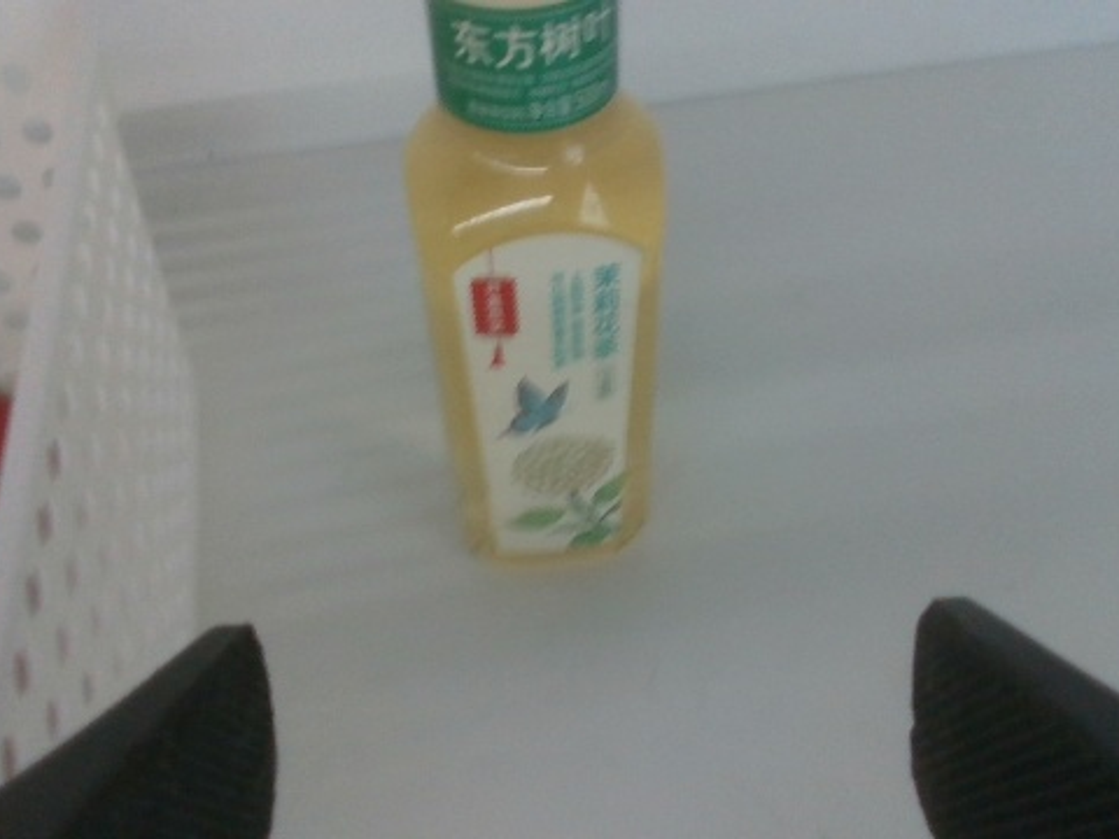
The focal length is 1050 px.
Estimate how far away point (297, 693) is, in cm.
30.9
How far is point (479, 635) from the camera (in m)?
0.320
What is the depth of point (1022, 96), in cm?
51.1
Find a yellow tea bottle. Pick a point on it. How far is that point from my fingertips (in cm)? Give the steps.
Where the fingertips would meet: at (602, 693), depth ~ 11.9 cm
Yellow tea bottle: at (532, 152), depth ~ 22.9 cm
Forward = object depth - fingertip depth = 22.9 - 11.9 = 11.0 cm
Right of the fingertips ~ -1.1 cm
Down from the fingertips ~ -8.9 cm
Total distance = sqrt(forward**2 + right**2 + down**2) = sqrt(11.0**2 + (-1.1)**2 + (-8.9)**2) = 14.2 cm
